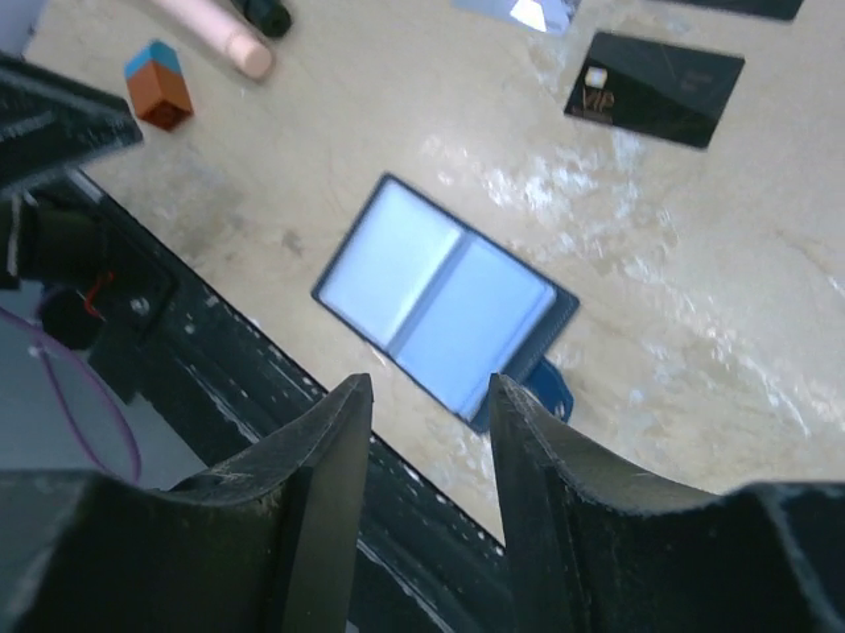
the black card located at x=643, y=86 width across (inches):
2.0
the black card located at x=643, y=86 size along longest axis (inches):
3.3
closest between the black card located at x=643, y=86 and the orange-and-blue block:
black card
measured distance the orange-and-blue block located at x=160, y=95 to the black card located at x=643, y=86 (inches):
13.9
